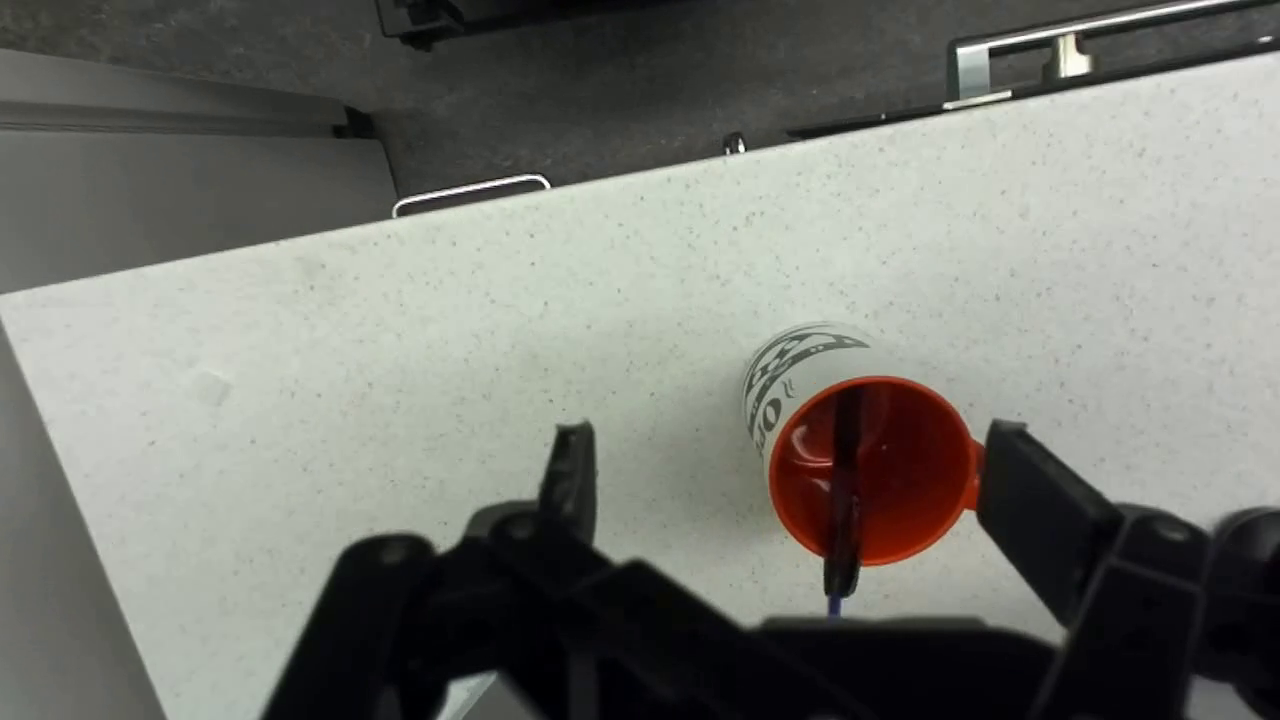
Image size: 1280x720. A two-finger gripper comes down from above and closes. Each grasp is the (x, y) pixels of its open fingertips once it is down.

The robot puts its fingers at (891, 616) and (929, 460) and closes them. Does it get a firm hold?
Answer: No

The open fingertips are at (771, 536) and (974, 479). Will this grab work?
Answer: Yes

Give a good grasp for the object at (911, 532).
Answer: [[761, 490], [930, 379]]

